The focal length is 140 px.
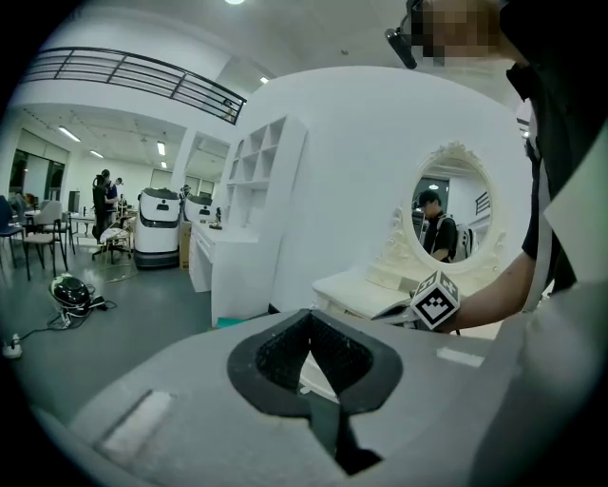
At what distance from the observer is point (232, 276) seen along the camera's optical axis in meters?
1.006

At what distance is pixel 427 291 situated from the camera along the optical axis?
0.632 feet

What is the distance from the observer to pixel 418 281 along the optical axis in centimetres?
53.6

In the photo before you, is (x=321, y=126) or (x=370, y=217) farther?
(x=321, y=126)

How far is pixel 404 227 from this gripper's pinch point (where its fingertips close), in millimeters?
781

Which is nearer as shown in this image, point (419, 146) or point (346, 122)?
point (419, 146)

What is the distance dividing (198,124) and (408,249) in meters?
3.859

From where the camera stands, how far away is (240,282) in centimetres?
107.8

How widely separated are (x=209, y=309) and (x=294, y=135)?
1812 millimetres

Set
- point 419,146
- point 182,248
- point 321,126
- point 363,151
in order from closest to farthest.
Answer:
point 419,146
point 363,151
point 321,126
point 182,248

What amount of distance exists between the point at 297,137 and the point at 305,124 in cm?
26.7

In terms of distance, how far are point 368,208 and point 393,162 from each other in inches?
13.33

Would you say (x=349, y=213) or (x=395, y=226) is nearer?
(x=395, y=226)

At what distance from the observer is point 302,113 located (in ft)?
4.185

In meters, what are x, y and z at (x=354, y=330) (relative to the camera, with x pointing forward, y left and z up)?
(0.074, -0.029, -0.054)

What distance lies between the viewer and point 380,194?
2.612 feet

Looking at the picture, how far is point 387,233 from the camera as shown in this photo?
764 mm

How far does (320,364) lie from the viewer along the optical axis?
88 millimetres

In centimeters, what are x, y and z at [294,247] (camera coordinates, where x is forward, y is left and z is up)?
(122.4, 10.1, -7.6)

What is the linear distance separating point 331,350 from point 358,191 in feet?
3.136

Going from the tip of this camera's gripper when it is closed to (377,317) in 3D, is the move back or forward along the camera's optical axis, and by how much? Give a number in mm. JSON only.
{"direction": "forward", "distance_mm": 190}

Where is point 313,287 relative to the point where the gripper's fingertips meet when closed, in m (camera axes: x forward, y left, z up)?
(0.429, -0.020, -0.136)

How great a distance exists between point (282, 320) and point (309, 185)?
3.892 feet

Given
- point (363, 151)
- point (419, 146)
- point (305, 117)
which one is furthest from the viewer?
point (305, 117)

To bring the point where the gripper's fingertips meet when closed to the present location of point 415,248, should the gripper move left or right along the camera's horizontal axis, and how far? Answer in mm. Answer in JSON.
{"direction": "right", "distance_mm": 563}

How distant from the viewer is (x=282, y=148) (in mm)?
1072

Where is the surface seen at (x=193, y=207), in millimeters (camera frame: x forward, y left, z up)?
(1829, 1712, 475)
